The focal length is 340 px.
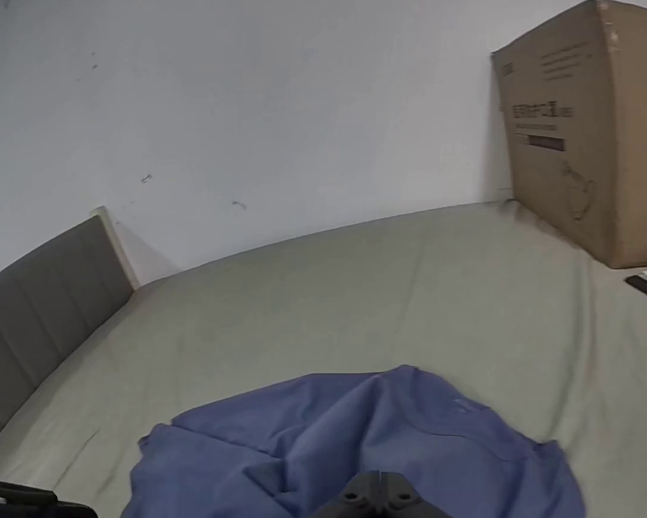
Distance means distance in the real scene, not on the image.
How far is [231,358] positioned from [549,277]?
0.56 meters

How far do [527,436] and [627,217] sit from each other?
466 mm

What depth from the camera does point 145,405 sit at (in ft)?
1.57

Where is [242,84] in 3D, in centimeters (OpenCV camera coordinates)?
(-27.9, -58.3, 104.0)

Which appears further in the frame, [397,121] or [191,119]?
[191,119]

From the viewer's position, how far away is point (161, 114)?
1103 mm

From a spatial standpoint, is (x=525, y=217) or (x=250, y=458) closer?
(x=250, y=458)

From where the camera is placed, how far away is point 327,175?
1.11m

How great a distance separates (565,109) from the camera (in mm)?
550

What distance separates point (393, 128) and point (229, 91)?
55.0 centimetres

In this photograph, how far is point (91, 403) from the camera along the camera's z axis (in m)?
0.54

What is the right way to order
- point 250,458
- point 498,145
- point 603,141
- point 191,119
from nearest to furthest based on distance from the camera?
point 250,458 → point 603,141 → point 498,145 → point 191,119

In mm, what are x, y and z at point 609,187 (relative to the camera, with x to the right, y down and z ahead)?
(487, -157, 448)

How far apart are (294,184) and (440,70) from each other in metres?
0.60

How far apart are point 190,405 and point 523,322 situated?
491mm

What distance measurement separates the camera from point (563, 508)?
0.16 metres

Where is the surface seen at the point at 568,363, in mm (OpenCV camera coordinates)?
(279, 108, 303)

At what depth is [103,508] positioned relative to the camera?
28.9cm

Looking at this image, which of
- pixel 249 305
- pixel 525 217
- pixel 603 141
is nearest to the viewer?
pixel 603 141

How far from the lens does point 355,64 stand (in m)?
0.97

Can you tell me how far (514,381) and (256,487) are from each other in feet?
0.97

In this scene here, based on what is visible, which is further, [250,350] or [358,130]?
[358,130]

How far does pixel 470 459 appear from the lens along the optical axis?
0.22 meters
